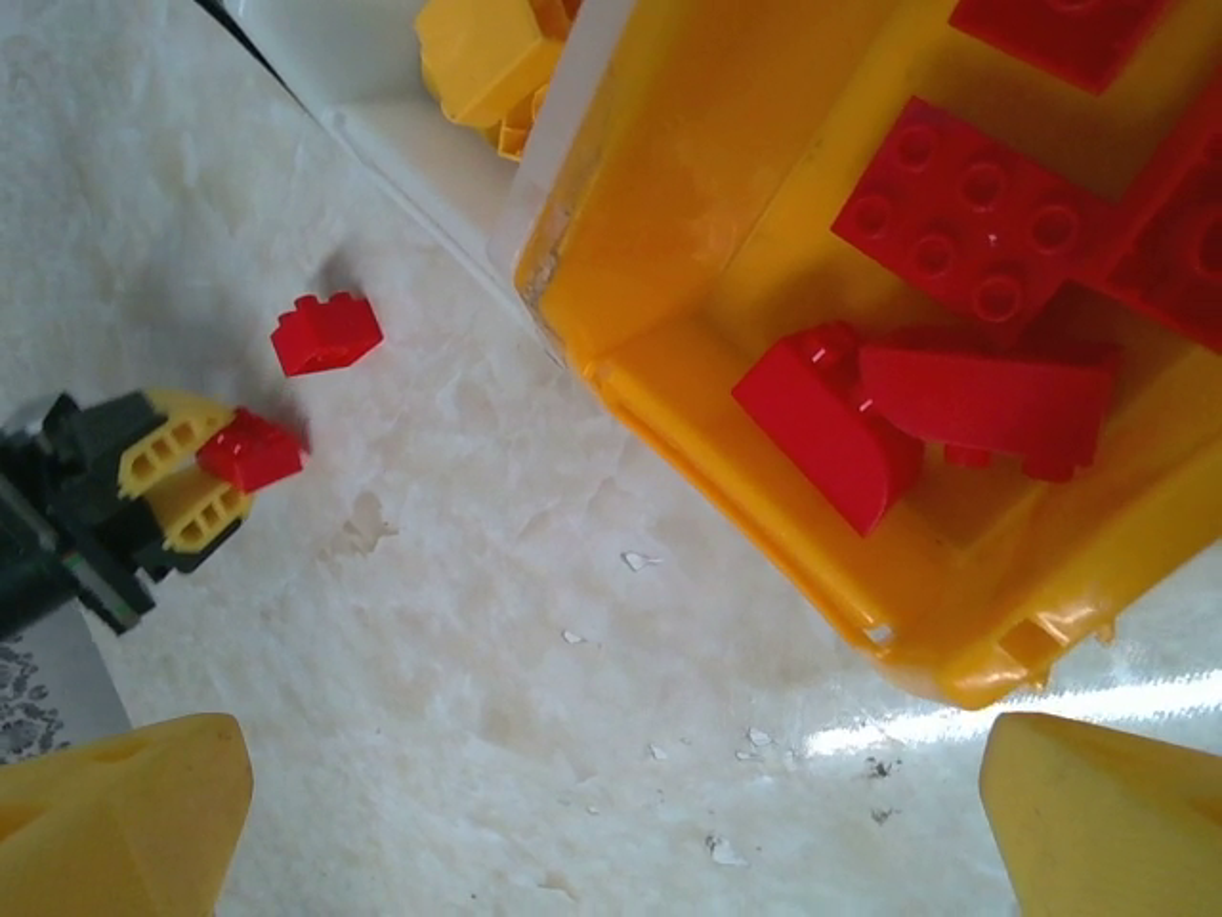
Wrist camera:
* **grip width for the loose red lego at (325,335):** 4.4 cm
* **which farther the orange bin at (726,430) or the loose red lego at (325,335):** the loose red lego
* **spatial distance the loose red lego at (325,335) to the white bin at (335,67):** 11.1 cm
